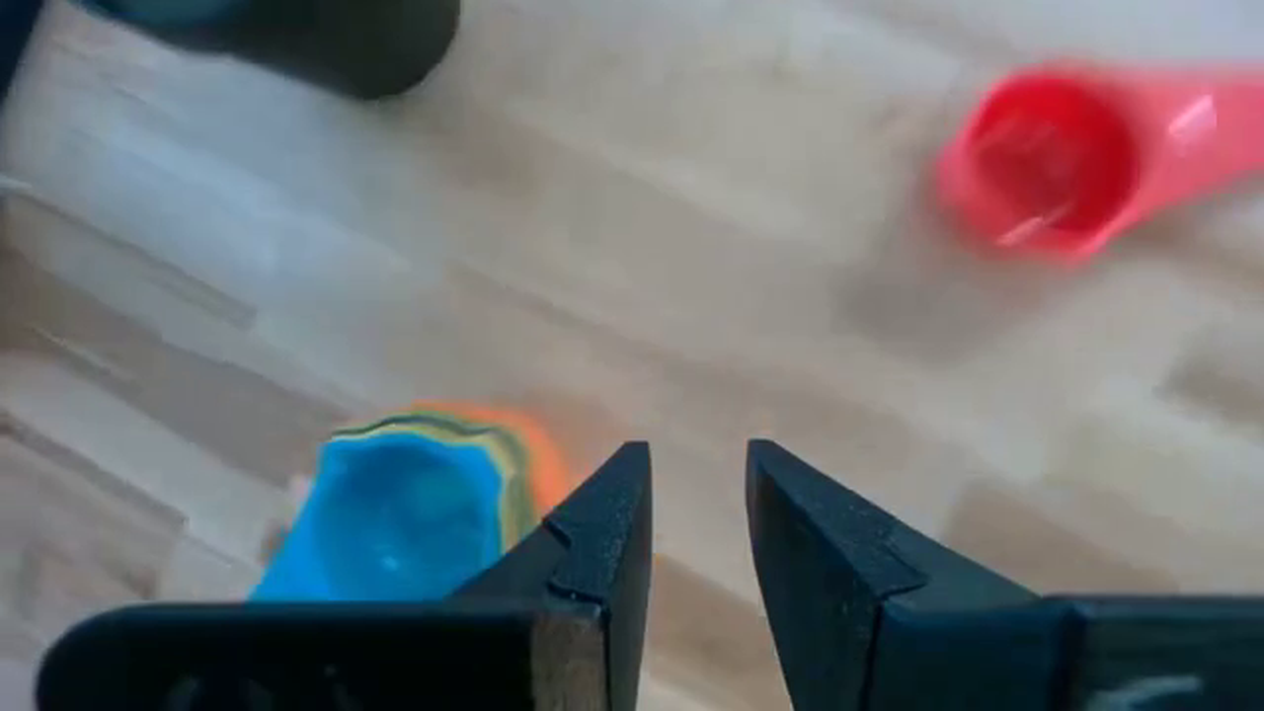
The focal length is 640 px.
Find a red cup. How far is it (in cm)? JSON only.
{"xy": [1037, 168], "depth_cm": 22.4}
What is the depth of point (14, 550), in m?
0.303
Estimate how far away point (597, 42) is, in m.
0.262
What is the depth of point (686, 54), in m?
0.256
